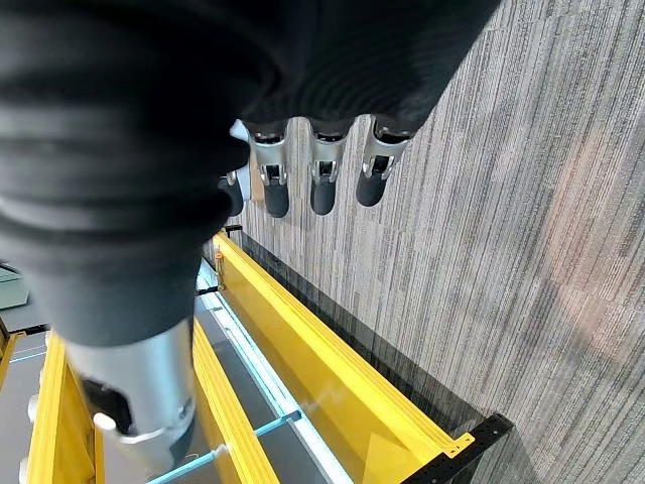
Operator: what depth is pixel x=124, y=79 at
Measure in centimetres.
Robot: 4.7 centimetres
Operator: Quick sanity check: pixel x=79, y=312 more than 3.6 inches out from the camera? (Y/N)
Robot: N
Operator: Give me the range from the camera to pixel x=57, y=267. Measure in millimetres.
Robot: 56 millimetres
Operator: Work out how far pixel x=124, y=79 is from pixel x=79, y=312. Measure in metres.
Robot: 0.043 metres
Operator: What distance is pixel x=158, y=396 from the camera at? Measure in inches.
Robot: 3.0 inches
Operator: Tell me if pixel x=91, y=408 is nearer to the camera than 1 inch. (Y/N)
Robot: N
